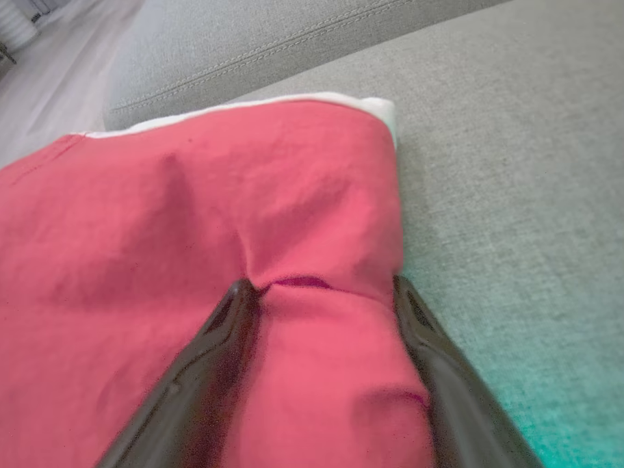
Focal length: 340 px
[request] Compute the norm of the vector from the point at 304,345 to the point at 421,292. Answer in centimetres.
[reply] ~4.0 cm
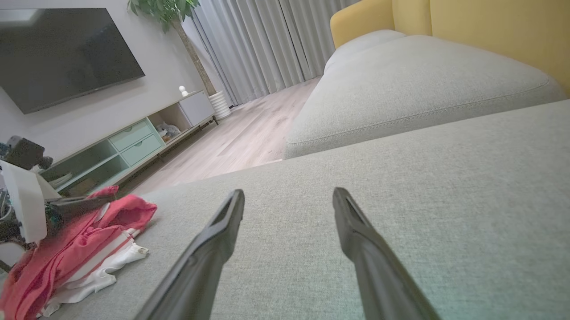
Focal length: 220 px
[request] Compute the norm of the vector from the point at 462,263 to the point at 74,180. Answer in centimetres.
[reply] ~220.8 cm
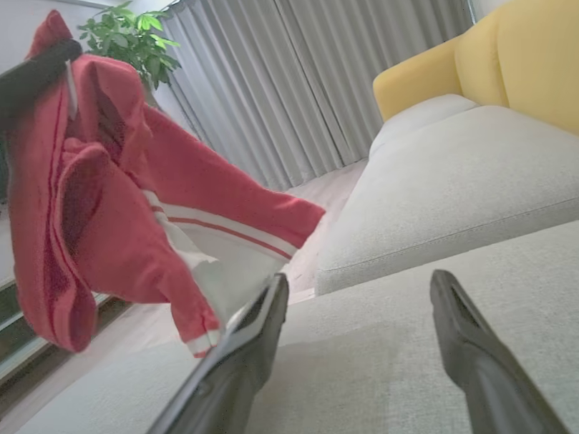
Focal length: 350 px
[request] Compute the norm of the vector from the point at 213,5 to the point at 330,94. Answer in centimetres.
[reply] ~131.5 cm
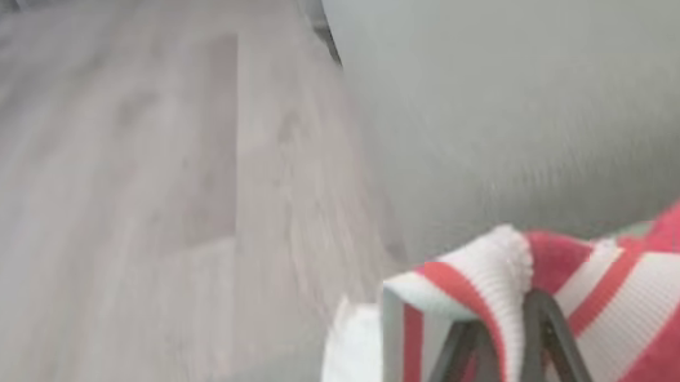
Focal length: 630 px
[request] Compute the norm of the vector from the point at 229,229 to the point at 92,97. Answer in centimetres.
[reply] ~97.4 cm
